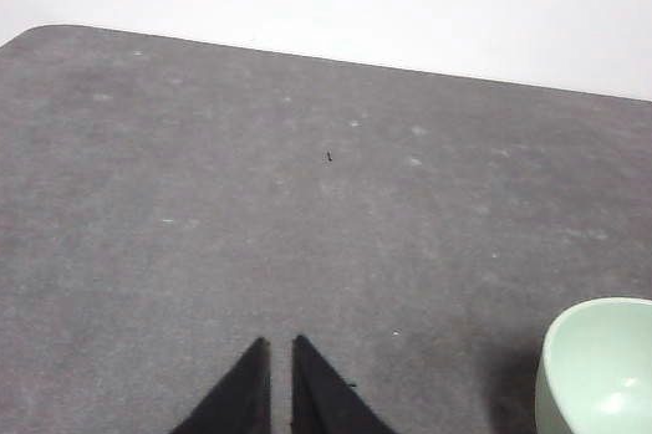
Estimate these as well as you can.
Should you shift left or right to be lined up with the green bowl at (x=609, y=397)?
Answer:
right
How far does the arm still need to advance before the fingertips are even with the green bowl at (x=609, y=397)?
Answer:
about 4.7 inches
Up or down in the image to point at the green bowl at (x=609, y=397)?
Answer:
down
